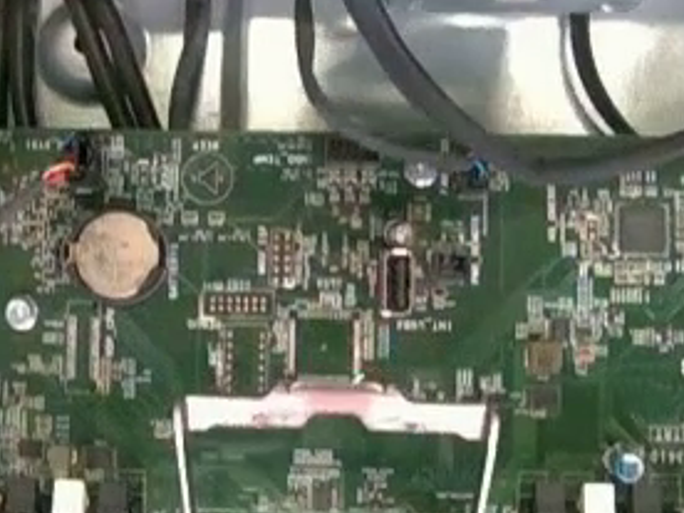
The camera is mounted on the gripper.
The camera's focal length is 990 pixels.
**From the camera's point of view, is the spot at (97, 231) more than 100 mm away? Yes or no?**
yes

**is the spot at (382, 434) closer than 500 mm to the camera
Yes or no?**
yes

**Would you say the spot at (132, 504) lies more than 300 mm from where the camera is? Yes or no?**
no

**does the spot at (209, 484) sit further than 400 mm away from the lens
Yes or no?**
no

**How far from the spot at (68, 244) is the spot at (209, 484), in millimeters? No need to be exact.**
65 mm

